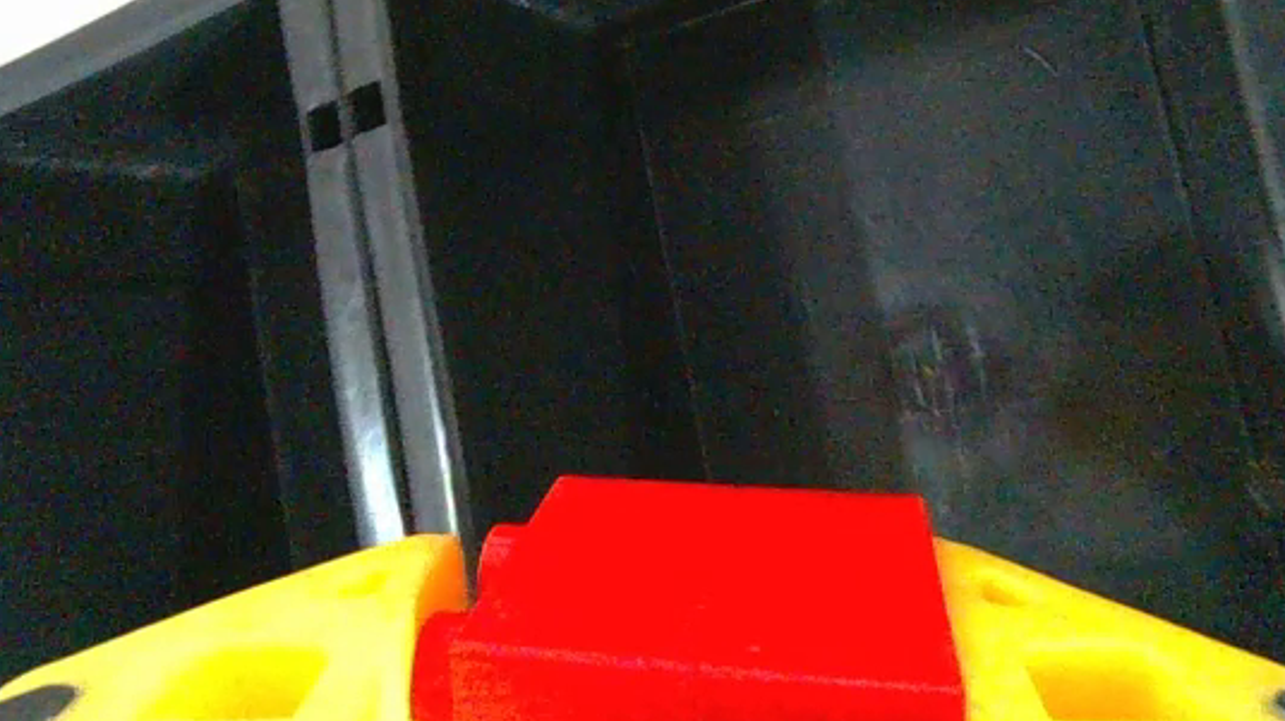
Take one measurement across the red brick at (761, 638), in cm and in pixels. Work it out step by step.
Actual size ≈ 4.0 cm
Edges: (423, 638), (952, 638)
Size in the image = 952 - 423 = 529 px
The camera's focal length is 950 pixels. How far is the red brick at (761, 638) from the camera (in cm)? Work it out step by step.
Distance from the camera = focal length · actual size / size in the image = 950 · 4.0 / 529 = 7.2 cm
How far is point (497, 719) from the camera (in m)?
0.07
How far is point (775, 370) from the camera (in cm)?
18.7
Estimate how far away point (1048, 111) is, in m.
0.17
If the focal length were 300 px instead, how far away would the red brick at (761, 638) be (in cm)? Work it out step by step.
Distance from the camera = focal length · actual size / size in the image = 300 · 4.0 / 529 = 2.3 cm
